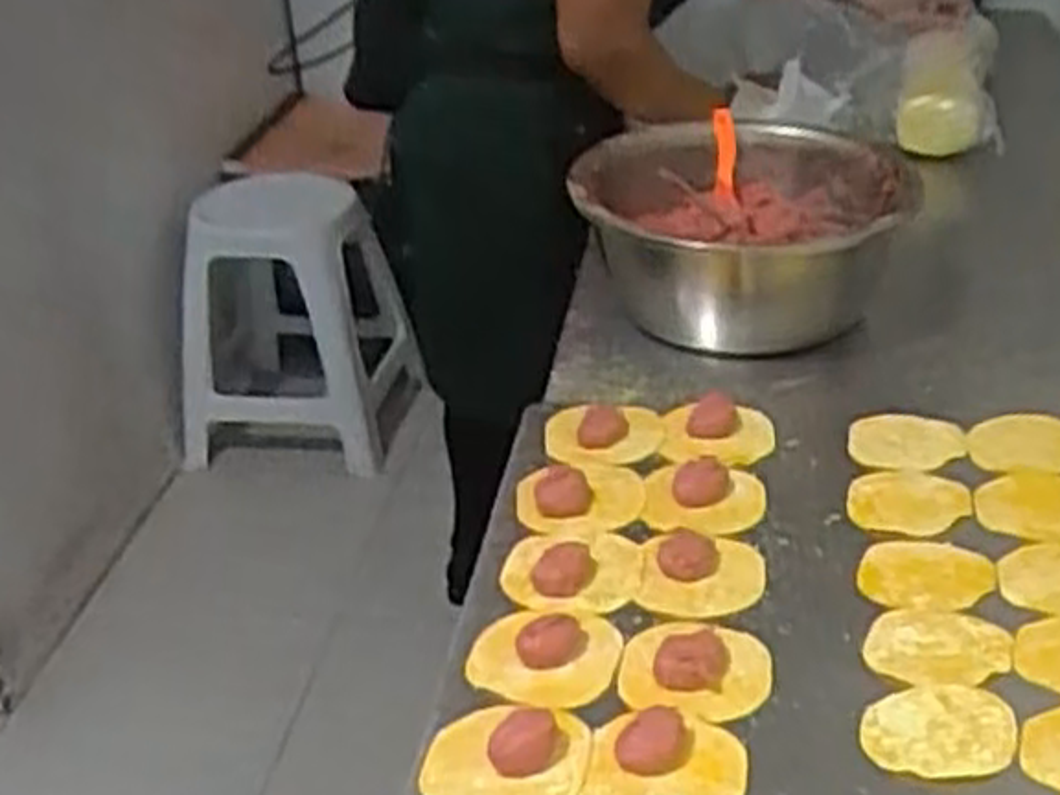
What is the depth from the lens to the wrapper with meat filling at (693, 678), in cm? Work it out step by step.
Edge pixels: (621, 657), (773, 684)
Physical size across the view ≈ 8.6 cm
Size in the image = sqrt((773 - 621)^2 + (684 - 657)^2) = 154 px
Focal length ≈ 1320 px
Distance = focal length * physical size / size in the image = 1320 * 8.6 / 154 = 73.7 cm
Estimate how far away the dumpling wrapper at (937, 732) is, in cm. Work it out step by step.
Edge pixels: (858, 732), (1018, 732)
Physical size across the view ≈ 8.7 cm
Size in the image = 1018 - 858 = 160 px
Distance = focal length * physical size / size in the image = 1320 * 8.7 / 160 = 71.8 cm
